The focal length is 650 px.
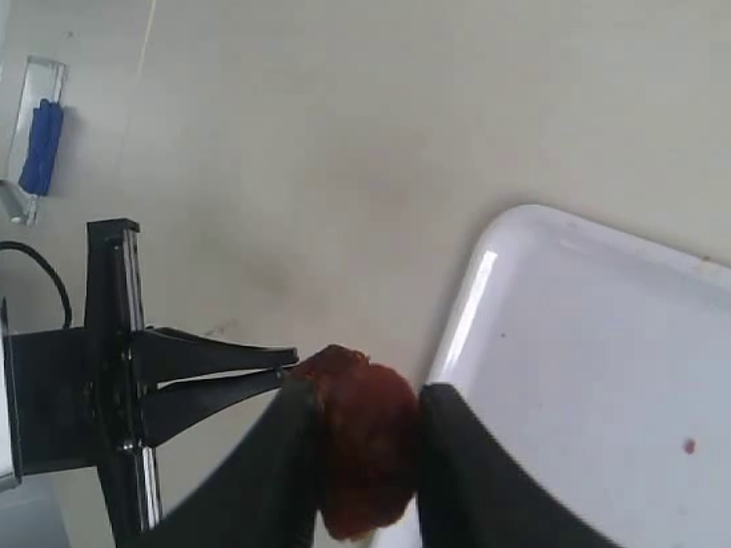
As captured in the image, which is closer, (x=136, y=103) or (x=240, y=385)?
(x=240, y=385)

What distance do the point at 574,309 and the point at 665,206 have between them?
0.053m

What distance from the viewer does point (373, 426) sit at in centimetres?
10.8

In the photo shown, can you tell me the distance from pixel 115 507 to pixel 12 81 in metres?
1.166

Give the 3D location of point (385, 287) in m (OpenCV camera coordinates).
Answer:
(0.011, 0.008, 0.377)

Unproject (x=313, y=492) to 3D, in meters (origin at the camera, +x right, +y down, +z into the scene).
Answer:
(-0.008, 0.035, 0.108)

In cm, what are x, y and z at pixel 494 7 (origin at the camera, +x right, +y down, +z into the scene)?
(6.6, -13.7, 33.4)

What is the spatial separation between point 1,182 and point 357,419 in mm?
1225

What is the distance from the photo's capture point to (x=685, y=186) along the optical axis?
0.795 ft

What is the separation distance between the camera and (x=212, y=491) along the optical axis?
0.082 meters

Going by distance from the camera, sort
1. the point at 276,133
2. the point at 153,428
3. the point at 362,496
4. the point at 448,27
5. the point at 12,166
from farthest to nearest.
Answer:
the point at 12,166
the point at 276,133
the point at 448,27
the point at 153,428
the point at 362,496

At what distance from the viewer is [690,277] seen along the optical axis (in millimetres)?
232

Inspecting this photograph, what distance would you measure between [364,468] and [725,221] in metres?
0.183

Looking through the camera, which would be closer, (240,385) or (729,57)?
(729,57)

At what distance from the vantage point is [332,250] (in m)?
0.426

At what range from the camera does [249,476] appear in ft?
0.278

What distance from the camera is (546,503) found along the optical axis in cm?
8.0

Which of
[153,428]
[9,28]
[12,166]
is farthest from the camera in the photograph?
[9,28]

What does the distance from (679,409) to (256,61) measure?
441 millimetres

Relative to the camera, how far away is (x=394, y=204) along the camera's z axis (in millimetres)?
380

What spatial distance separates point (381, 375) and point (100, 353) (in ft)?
0.673

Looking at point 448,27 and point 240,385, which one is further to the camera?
point 448,27

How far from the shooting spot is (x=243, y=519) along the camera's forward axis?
75 mm
